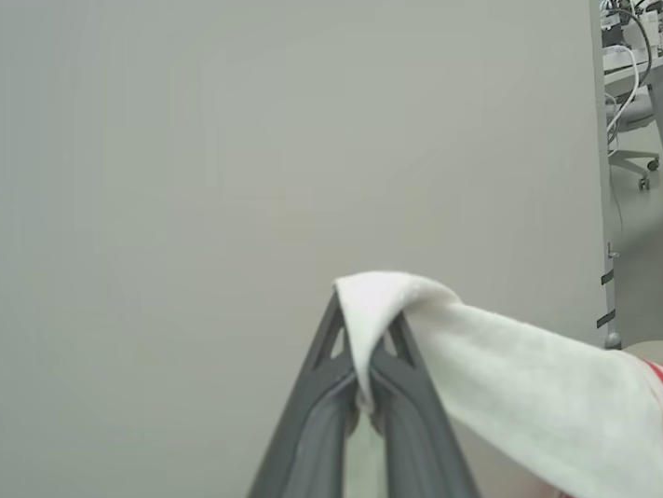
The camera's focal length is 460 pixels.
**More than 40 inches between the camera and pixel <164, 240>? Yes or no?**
no

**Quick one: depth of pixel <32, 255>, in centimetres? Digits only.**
47.9

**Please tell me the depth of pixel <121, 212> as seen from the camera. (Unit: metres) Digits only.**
0.505

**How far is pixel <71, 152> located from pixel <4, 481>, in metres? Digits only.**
0.380

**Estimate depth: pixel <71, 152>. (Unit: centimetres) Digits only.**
47.8

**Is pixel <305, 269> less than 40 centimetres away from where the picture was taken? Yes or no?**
no

